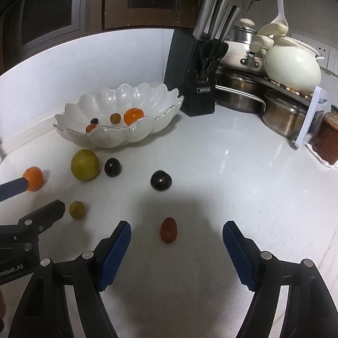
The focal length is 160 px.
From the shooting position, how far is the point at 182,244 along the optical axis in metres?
0.161

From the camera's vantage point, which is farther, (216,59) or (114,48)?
(114,48)

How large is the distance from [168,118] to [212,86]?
0.623 feet

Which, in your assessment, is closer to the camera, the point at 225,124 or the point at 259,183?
the point at 259,183

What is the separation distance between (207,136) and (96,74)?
14.17 inches

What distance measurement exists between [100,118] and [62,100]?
15.4 centimetres

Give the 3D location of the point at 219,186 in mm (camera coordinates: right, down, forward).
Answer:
(72, 25, 222)

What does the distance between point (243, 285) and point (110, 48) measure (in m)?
0.566

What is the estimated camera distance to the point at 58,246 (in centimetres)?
14.9

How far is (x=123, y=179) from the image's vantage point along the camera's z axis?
0.233 meters

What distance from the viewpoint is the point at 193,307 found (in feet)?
0.354

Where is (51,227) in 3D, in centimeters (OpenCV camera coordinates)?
(-16.3, 7.7, 16.7)

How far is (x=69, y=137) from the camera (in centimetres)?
22.7

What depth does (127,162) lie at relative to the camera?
262 mm

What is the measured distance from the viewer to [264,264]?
0.054 meters

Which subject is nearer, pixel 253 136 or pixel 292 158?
pixel 292 158

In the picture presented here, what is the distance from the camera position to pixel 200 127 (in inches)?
13.83
